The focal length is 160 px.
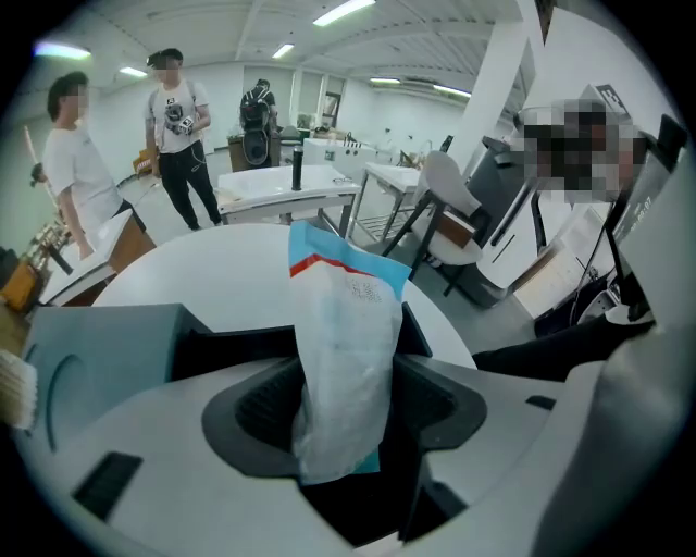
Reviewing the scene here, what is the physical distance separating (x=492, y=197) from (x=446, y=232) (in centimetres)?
51.4

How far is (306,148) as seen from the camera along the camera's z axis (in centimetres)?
309.5

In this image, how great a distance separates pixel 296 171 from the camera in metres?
0.648

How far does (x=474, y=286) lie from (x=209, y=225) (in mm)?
2847

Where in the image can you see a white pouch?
[342,358]

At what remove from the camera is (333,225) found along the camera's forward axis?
3.964ft

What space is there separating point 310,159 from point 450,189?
335.6 centimetres

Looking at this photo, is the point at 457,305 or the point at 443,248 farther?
the point at 457,305

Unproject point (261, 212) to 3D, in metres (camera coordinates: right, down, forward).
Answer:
(-0.397, -0.291, 0.687)

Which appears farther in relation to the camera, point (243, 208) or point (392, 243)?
point (392, 243)

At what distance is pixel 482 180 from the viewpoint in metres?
0.843

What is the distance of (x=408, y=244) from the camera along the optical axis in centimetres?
170.3

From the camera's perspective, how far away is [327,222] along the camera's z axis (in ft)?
4.033

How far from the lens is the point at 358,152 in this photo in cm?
324.2

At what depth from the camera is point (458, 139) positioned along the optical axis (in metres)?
1.136

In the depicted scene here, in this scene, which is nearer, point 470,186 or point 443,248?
point 443,248

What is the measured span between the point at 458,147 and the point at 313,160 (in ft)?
9.307

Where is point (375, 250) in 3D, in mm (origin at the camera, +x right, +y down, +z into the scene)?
(266, -234, 1532)
